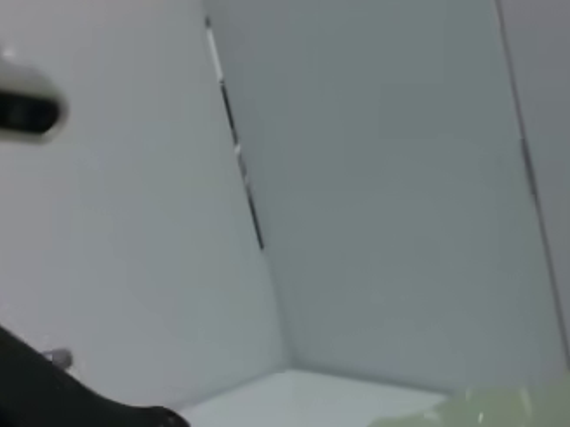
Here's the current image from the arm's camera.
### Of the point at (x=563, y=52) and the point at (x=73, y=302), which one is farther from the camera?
The more distant is the point at (x=73, y=302).

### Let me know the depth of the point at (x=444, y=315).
The camera is 84.2 centimeters from the point at (x=444, y=315).

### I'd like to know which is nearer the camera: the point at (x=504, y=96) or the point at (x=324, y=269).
Should be the point at (x=504, y=96).

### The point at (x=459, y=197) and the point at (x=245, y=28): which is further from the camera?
The point at (x=245, y=28) is farther.

